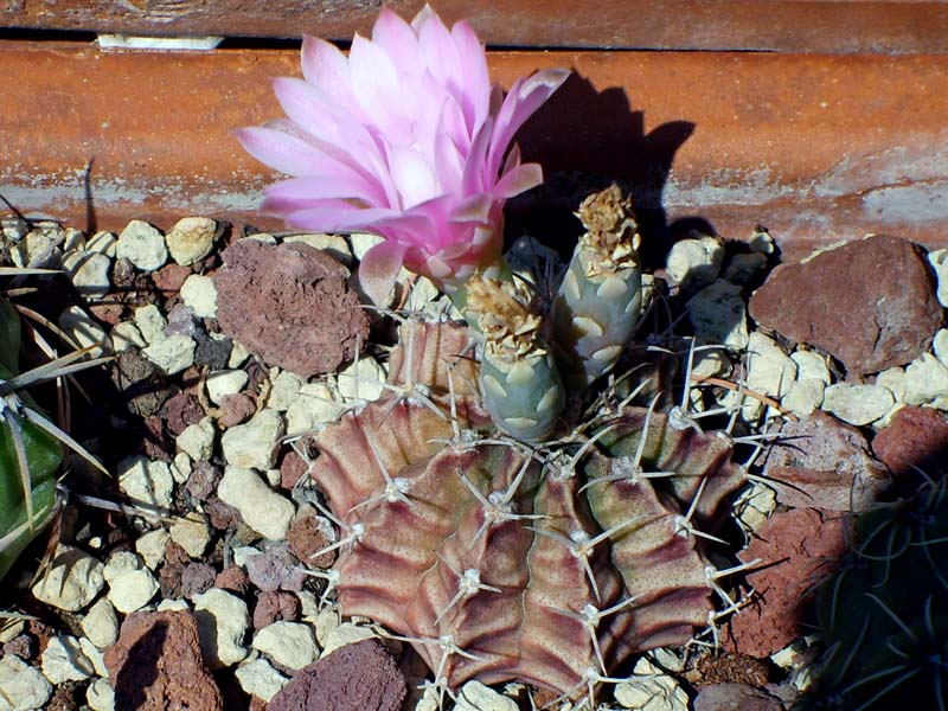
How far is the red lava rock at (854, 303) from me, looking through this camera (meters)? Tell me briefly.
The estimated depth of the red lava rock at (854, 303) from the camera is 0.256 m.
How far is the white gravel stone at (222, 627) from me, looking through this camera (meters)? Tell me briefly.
The estimated depth of the white gravel stone at (222, 627) from the camera is 0.238 m.
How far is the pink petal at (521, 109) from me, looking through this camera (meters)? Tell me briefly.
The estimated depth of the pink petal at (521, 109) from the camera is 0.188 m.
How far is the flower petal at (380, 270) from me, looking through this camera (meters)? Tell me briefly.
The estimated depth of the flower petal at (380, 270) from the camera is 0.182 m.
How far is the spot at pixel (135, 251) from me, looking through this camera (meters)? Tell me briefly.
The estimated depth of the spot at pixel (135, 251) from the camera is 0.264 m.
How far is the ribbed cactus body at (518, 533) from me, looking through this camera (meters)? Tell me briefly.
The estimated depth of the ribbed cactus body at (518, 533) from the camera is 0.205 m.
